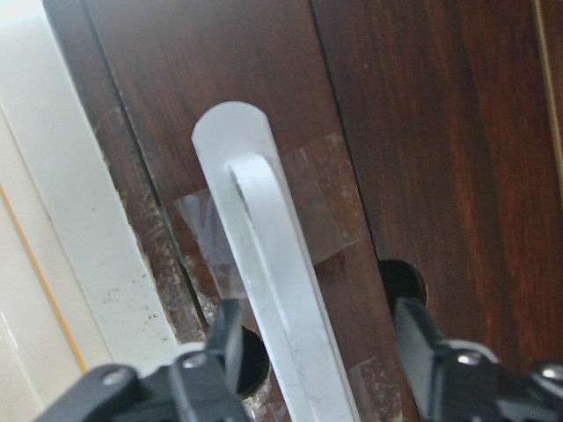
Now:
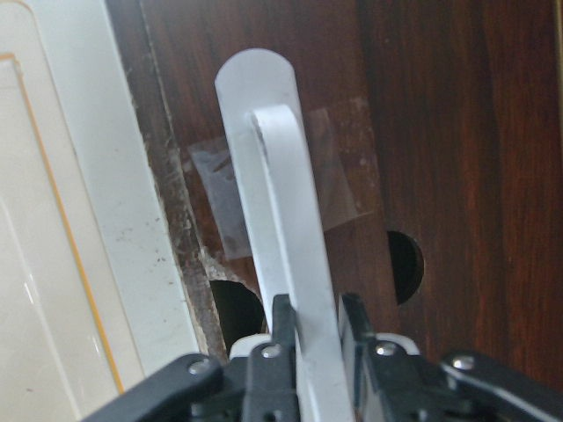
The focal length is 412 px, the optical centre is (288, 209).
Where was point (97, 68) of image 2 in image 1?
[62, 127]
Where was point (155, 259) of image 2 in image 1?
[145, 317]
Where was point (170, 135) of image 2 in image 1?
[148, 190]
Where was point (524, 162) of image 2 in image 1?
[518, 174]
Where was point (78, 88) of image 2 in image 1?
[45, 150]
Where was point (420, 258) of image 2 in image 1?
[421, 283]
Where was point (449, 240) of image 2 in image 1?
[449, 262]
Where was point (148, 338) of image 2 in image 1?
hidden
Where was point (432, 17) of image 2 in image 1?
[410, 36]
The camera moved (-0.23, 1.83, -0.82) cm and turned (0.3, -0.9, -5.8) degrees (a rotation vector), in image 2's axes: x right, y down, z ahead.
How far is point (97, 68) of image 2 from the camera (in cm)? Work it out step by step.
Same point in image 1: (62, 127)
Lens distortion: small
Corrected for the turn = (62, 127) rotated by (-0.3, 0.9, 5.8) degrees = (80, 108)
Parallax in y = 108 − 68 = 40 px
Pixels from centre = 108 − 209 = -101 px
Depth = (focal length × move down − pixels from centre × move ahead) ÷ parallax = (412 × 1.83 − (-101) × (-0.82)) ÷ 40 = (753.96 − 82.82) ÷ 40 = 671.14 ÷ 40 = 16.8 cm
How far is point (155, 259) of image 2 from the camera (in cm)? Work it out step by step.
Same point in image 1: (145, 317)
Lens distortion: small
Corrected for the turn = (145, 317) rotated by (-0.3, 0.9, 5.8) degrees = (142, 304)
Parallax in y = 304 − 259 = 45 px
Pixels from centre = 304 − 209 = 95 px
Depth = (focal length × move down − pixels from centre × move ahead) ÷ parallax = (412 × 1.83 − 95 × (-0.82)) ÷ 45 = (753.96 − (-77.9)) ÷ 45 = 831.86 ÷ 45 = 18.5 cm
